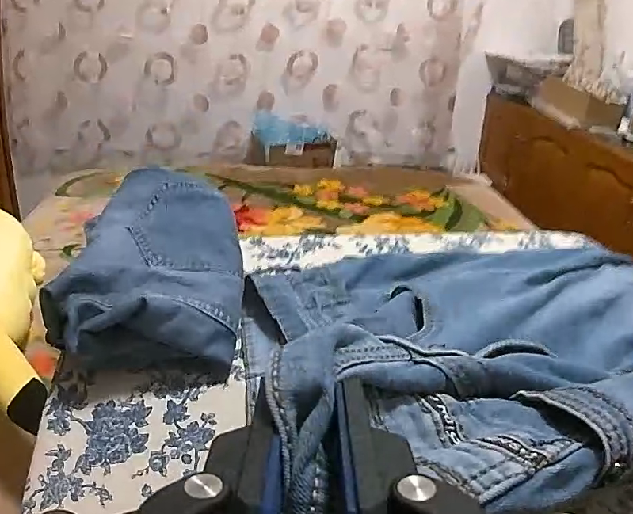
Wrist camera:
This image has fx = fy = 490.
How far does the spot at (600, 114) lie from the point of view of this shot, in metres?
1.78 meters
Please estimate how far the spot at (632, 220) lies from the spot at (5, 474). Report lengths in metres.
1.91 meters
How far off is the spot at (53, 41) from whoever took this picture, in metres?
1.87 meters
